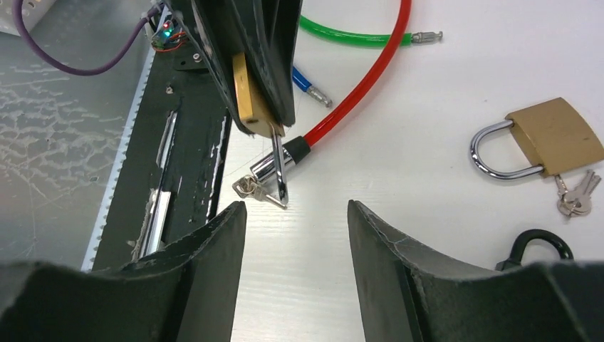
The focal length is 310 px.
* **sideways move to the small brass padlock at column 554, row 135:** Right: 22.5 centimeters.
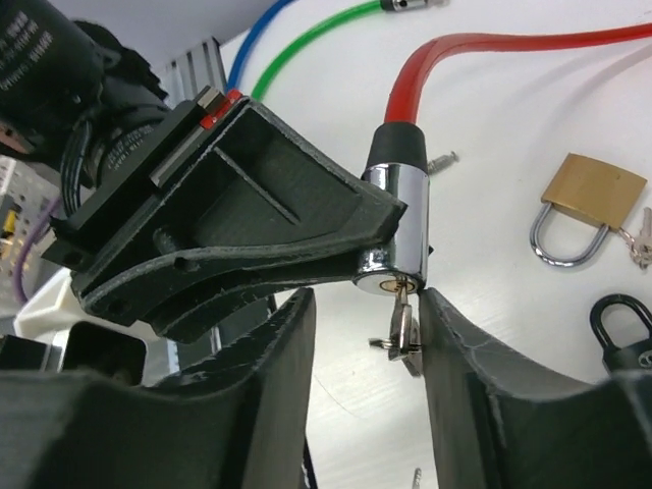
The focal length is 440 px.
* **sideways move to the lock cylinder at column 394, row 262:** Right: 0.8 centimeters.
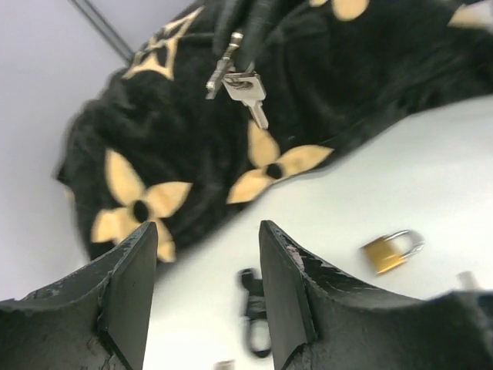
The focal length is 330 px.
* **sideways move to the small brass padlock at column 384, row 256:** Right: 19.3 centimeters.
